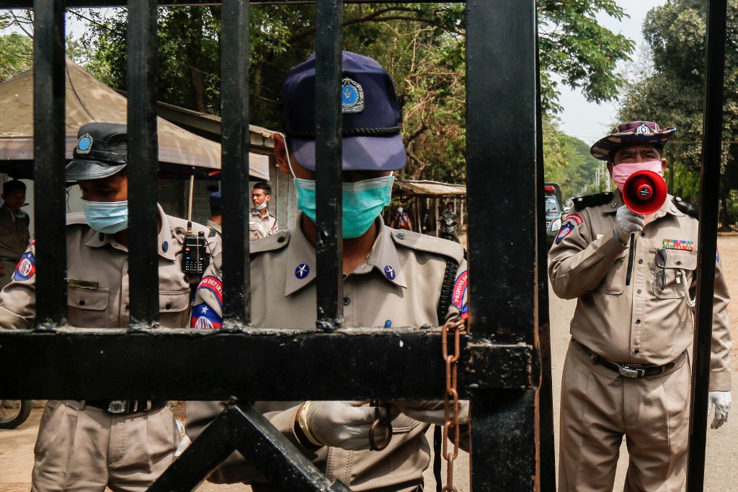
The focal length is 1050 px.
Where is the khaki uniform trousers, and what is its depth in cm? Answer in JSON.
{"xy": [618, 418], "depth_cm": 292.5}
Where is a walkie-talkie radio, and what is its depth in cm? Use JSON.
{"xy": [194, 243], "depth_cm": 286.7}
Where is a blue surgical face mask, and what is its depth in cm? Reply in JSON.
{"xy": [354, 202], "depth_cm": 186.3}
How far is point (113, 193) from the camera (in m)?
2.691
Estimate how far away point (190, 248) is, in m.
2.858
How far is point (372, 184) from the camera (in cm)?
187.8
